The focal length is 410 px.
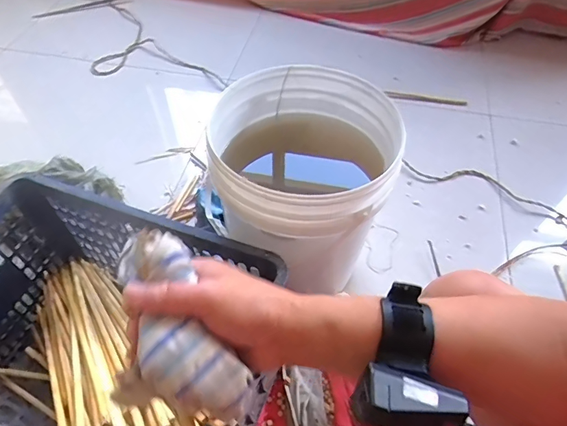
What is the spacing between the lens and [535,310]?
0.299 meters

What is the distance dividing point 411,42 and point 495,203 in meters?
0.718

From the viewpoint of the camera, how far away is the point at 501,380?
283 millimetres

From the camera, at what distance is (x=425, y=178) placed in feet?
3.538

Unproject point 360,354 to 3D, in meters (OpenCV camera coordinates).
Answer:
(0.054, 0.099, 0.290)

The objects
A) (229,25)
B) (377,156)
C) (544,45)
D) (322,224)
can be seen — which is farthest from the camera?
(229,25)

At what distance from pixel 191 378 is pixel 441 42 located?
59.77 inches

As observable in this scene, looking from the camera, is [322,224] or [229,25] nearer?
[322,224]

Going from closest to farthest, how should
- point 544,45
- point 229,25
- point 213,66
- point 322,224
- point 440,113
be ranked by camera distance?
point 322,224, point 440,113, point 544,45, point 229,25, point 213,66

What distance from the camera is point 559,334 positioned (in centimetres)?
27.9

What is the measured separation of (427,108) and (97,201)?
39.38 inches

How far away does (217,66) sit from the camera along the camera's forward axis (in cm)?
193.6

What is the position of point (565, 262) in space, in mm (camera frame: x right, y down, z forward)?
(632, 112, 930)

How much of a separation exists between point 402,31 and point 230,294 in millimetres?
1491

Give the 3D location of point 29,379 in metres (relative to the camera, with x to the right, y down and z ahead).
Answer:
(-0.475, 0.311, 0.774)

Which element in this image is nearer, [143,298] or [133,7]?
[143,298]

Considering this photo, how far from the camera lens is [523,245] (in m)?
1.022

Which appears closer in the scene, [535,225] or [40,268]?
[40,268]

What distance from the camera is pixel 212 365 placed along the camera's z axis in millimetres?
268

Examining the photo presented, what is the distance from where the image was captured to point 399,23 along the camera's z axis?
4.870ft

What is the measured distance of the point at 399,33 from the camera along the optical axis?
4.915 feet

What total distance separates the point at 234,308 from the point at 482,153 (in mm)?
1234

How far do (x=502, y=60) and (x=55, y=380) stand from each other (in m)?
1.718
